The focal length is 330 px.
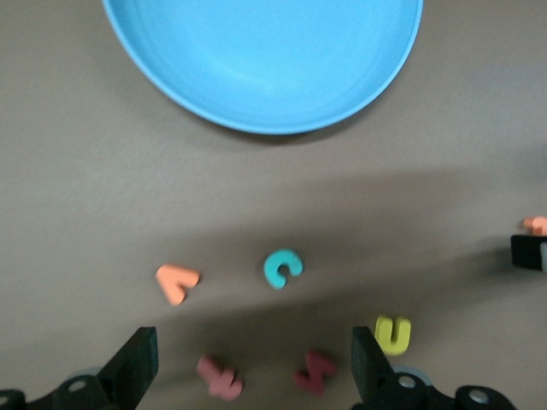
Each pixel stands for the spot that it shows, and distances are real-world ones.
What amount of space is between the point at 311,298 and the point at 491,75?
21.4 centimetres

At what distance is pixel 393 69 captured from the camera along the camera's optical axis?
0.207m

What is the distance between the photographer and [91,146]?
0.208 meters

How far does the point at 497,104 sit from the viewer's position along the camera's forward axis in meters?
0.249

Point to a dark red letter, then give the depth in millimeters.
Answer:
(315, 372), 224 millimeters

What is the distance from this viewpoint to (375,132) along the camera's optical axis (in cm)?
23.5

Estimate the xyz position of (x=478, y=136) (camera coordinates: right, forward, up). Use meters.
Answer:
(0.152, 0.247, 0.055)

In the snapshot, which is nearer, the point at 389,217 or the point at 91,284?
the point at 91,284

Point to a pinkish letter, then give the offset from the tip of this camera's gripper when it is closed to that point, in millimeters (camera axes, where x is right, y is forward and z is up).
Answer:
(220, 376), offset (-26, 51, -47)

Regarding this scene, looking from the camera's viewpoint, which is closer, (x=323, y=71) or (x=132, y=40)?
(x=132, y=40)

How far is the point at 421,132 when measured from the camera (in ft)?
0.789

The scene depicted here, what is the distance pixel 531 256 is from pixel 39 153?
1.084 feet

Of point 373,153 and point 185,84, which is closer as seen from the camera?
point 185,84

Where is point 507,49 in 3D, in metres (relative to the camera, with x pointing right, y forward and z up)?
(0.175, 0.249, 0.121)

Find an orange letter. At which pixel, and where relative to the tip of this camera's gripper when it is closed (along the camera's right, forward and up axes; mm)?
(176,283), offset (-53, 47, 15)

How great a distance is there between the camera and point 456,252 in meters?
0.246

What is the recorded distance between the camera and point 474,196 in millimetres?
247

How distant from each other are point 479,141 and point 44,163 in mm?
301

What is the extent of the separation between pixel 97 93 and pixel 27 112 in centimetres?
4.3

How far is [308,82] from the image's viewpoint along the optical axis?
22.4cm
